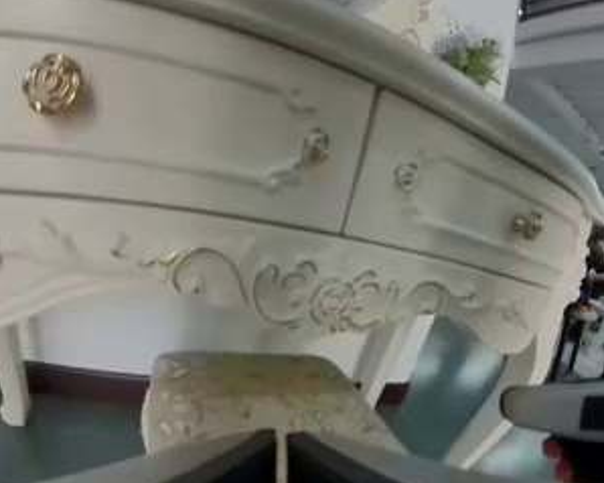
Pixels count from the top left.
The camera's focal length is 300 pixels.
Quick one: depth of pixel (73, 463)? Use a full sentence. Pixel (73, 463) lies at roughly 18.0 in from the camera.
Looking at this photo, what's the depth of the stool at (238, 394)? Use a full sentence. Relative to the camera, the stool at (238, 394) sits at a depth of 10.9 in.
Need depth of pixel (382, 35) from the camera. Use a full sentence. Pixel (382, 35) appears at a camera distance of 7.4 in.
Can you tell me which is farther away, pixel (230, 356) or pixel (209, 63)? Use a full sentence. Between pixel (230, 356) and pixel (209, 63), the more distant from the lens is pixel (230, 356).
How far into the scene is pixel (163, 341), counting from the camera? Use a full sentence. Seen from the camera, pixel (163, 341) lies at a depth of 26.5 in.
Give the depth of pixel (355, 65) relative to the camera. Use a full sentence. The camera sees pixel (355, 65) at a depth of 7.9 in.
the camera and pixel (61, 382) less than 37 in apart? Yes
